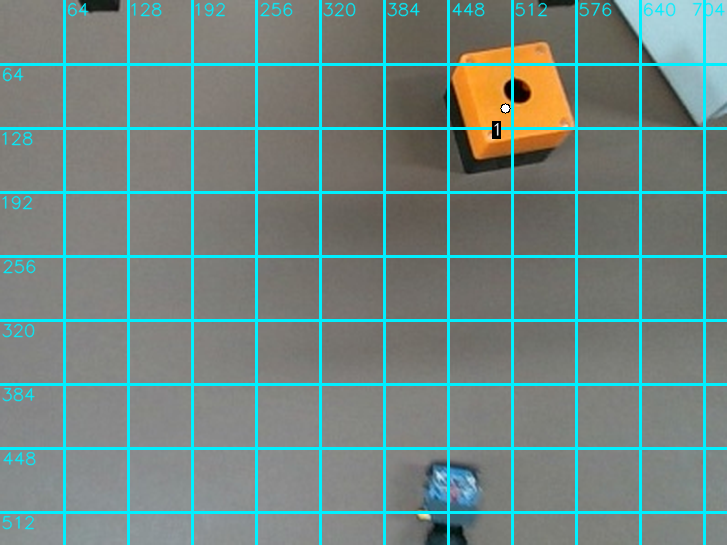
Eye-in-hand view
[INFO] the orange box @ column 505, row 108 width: 0.091 m.
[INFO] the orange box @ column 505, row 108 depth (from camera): 0.543 m.
